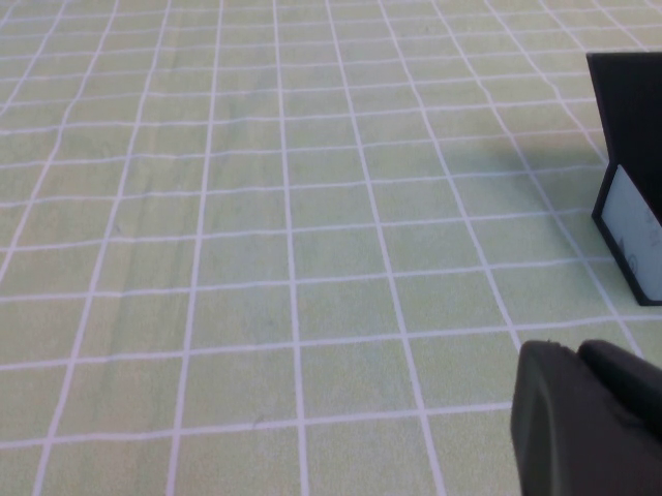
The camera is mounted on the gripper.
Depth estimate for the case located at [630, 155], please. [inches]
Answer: 12.0 inches
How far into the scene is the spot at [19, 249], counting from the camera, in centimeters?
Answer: 34.3 centimeters
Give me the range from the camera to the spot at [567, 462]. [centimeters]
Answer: 7.0 centimeters
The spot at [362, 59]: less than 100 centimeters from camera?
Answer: yes
